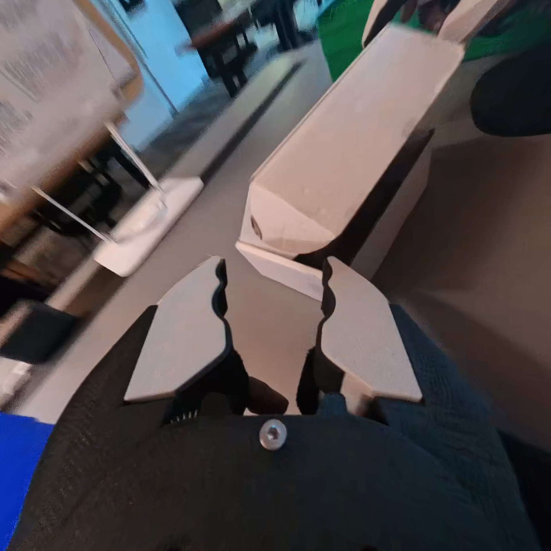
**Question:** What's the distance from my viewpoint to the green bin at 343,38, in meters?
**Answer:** approximately 0.341 meters

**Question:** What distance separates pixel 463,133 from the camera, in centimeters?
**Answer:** approximately 24.0 centimeters

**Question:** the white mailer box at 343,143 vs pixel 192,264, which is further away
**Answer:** pixel 192,264

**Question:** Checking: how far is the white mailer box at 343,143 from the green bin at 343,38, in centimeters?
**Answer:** approximately 36.7 centimeters

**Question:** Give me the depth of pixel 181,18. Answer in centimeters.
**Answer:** approximately 230.7 centimeters

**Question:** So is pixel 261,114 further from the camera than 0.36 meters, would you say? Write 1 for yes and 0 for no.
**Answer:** 1

